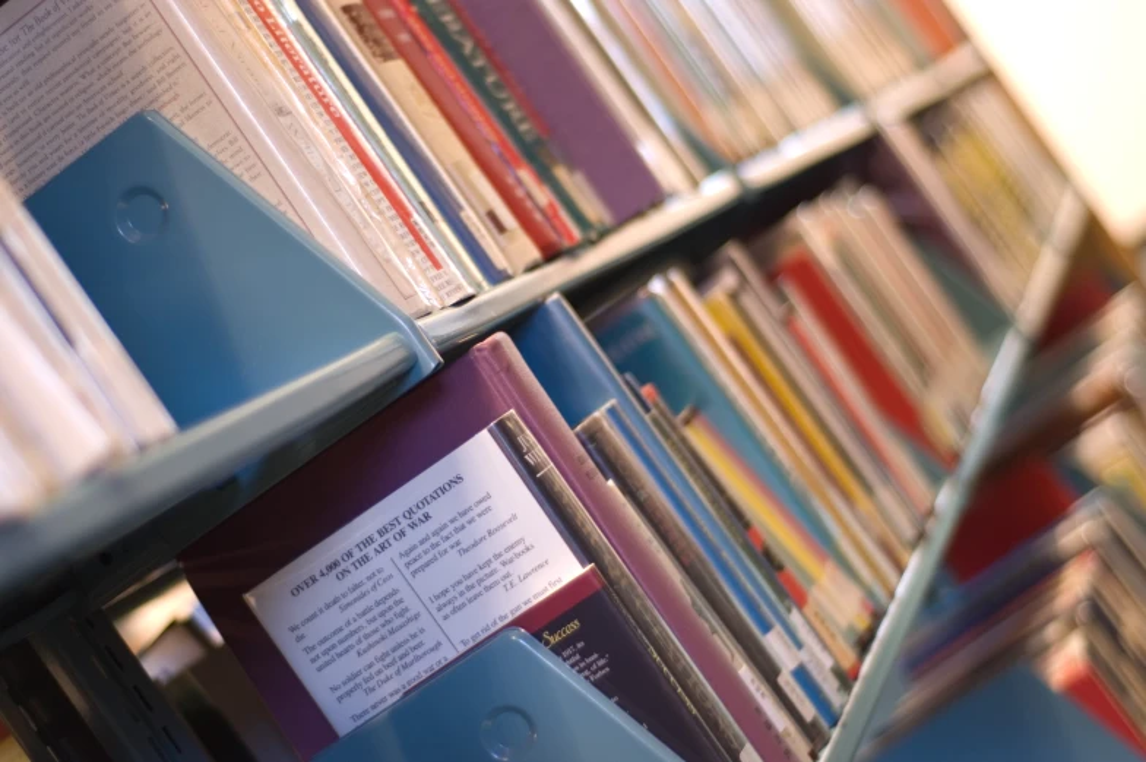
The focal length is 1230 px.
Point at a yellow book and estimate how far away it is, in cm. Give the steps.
Pixel: (782, 442)
Endpoints: (665, 275), (890, 597)
Apparent size = √((890 − 665)² + (597 − 275)²) = 393 px
Actual size ≈ 26.5 cm
Distance = focal length × actual size ÷ apparent size = 1230 × 26.5 ÷ 393 = 82.9 cm
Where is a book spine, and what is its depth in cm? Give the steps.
Pixel: (706, 578)
Endpoints: (586, 420), (826, 742)
Apparent size = √((826 − 586)² + (742 − 420)²) = 402 px
Actual size ≈ 22.8 cm
Distance = focal length × actual size ÷ apparent size = 1230 × 22.8 ÷ 402 = 69.8 cm
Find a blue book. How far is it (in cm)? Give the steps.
Pixel: (728, 556)
Endpoints: (532, 313), (842, 702)
Apparent size = √((842 − 532)² + (702 − 313)²) = 497 px
Actual size ≈ 28.3 cm
Distance = focal length × actual size ÷ apparent size = 1230 × 28.3 ÷ 497 = 70.0 cm
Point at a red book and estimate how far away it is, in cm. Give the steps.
Pixel: (849, 341)
Endpoints: (784, 253), (942, 461)
Apparent size = √((942 − 784)² + (461 − 253)²) = 261 px
Actual size ≈ 20.7 cm
Distance = focal length × actual size ÷ apparent size = 1230 × 20.7 ÷ 261 = 97.6 cm
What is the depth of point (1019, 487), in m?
1.241
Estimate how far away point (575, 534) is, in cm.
60.8
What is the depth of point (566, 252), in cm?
73.3
